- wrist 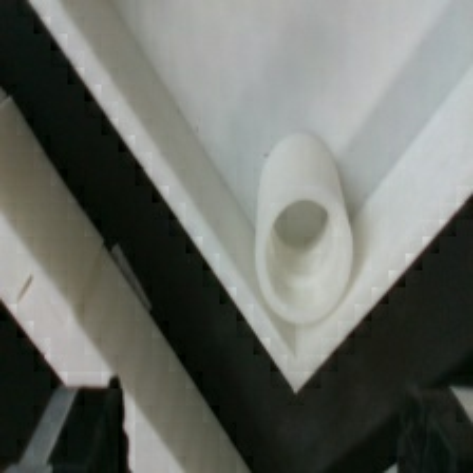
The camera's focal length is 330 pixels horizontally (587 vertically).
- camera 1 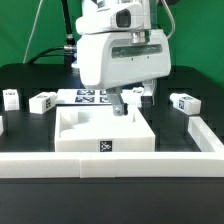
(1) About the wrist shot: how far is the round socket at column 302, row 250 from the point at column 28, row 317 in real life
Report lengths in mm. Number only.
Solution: 112
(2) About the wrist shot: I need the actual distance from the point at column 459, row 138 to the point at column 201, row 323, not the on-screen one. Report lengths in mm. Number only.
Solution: 111
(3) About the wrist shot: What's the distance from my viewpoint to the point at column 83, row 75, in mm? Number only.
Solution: 100
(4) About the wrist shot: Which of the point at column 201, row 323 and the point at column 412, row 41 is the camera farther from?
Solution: point at column 201, row 323
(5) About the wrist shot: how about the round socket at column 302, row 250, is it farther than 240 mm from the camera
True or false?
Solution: False.
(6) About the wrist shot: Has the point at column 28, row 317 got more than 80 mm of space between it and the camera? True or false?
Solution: True.
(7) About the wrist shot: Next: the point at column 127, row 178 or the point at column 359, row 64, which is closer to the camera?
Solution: point at column 359, row 64
